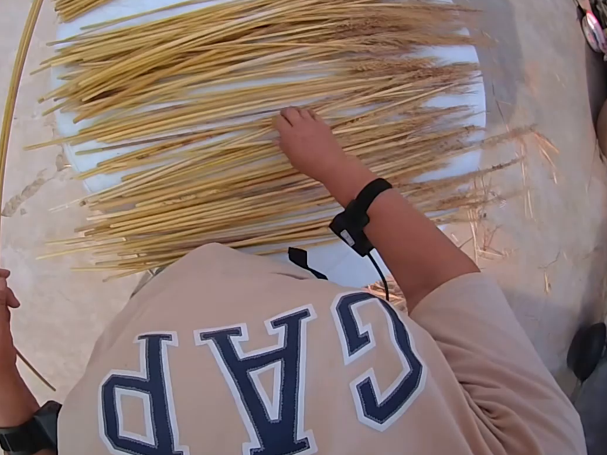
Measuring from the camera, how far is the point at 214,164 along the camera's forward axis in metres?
0.56

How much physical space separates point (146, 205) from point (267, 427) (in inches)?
17.27

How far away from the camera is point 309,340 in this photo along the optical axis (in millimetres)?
231

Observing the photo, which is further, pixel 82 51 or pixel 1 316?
pixel 82 51

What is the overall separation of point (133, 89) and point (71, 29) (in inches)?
7.45

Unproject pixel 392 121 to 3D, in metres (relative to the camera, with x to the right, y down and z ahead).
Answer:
(0.171, -0.189, 0.637)

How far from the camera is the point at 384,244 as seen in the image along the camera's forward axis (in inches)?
16.57

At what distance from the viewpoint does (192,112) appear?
54.5cm

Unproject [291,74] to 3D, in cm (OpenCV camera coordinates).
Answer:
(-1.3, -26.0, 57.9)

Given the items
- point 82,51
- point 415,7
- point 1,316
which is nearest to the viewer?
point 1,316

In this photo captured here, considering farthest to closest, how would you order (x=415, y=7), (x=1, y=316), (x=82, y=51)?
(x=415, y=7), (x=82, y=51), (x=1, y=316)

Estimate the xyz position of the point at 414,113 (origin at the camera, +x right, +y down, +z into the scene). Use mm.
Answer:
(222, -209, 649)

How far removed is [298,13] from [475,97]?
16.84 inches

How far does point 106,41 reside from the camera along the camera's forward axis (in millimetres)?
474

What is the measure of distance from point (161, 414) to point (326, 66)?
0.58 m

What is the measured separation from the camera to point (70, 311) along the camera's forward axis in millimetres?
1127

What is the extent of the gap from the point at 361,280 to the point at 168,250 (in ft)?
1.12

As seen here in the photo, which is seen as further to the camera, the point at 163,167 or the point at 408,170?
the point at 408,170

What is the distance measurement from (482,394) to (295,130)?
1.335 ft

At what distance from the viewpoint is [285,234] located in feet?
1.95

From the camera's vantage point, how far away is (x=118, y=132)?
1.681 feet

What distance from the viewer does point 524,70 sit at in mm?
1788
